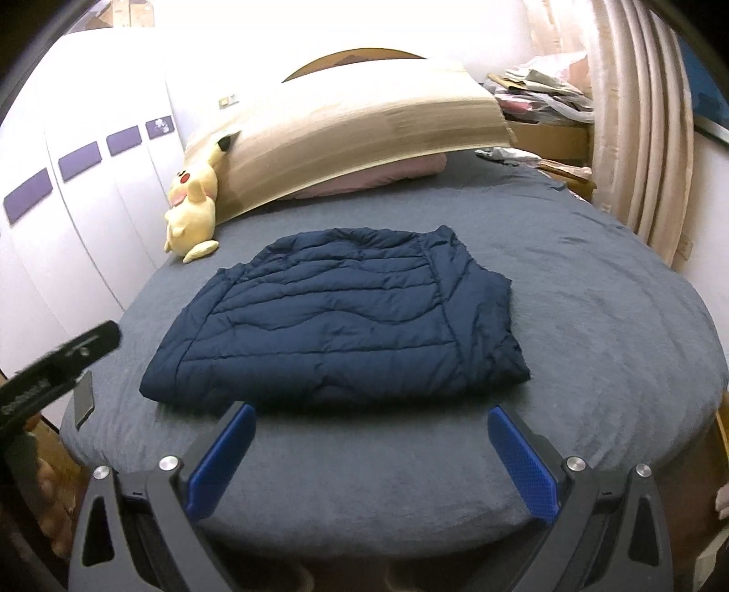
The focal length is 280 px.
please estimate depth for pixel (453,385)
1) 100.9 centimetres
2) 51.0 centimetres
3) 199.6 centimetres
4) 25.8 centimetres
4
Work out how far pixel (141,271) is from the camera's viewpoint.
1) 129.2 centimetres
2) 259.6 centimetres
1
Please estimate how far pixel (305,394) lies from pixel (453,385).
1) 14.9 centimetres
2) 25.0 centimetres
1
